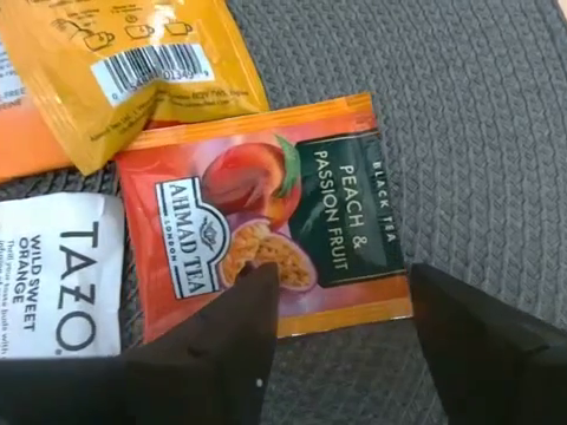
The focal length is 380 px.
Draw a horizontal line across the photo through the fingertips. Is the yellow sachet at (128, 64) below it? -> No.
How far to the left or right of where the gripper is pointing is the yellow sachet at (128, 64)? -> Approximately 6.2cm left.
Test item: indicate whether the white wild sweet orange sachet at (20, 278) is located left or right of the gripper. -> Hmm, left.
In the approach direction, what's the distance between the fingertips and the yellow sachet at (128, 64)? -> Estimated 2.0cm.
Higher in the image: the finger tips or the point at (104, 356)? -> The finger tips are higher in the image.
